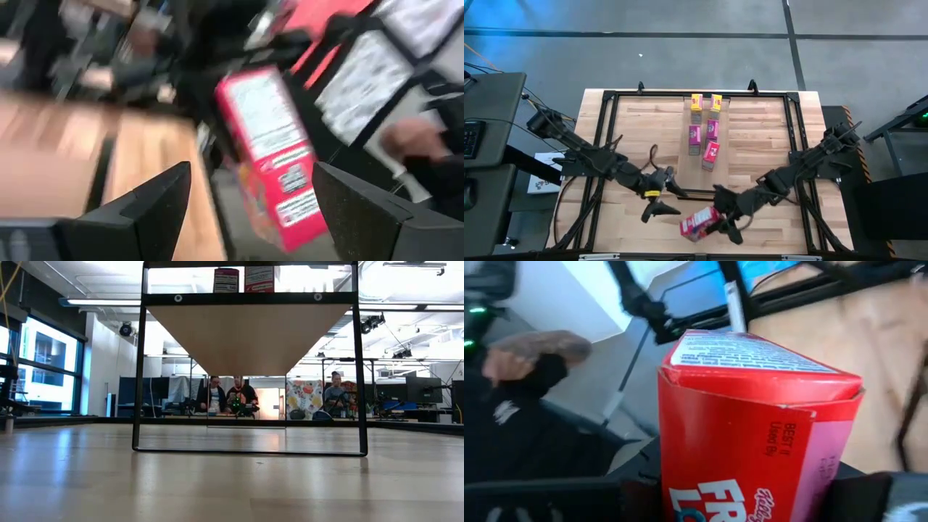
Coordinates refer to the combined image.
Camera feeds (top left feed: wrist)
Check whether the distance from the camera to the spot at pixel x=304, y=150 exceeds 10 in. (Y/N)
N

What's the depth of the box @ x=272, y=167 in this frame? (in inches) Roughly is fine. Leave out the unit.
7

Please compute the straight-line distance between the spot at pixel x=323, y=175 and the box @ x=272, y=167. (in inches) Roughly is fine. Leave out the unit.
3

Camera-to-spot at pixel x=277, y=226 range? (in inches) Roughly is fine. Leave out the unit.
6

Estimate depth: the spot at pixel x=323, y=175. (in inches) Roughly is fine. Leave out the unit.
4

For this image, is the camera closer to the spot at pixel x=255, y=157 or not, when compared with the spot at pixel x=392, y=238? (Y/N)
N

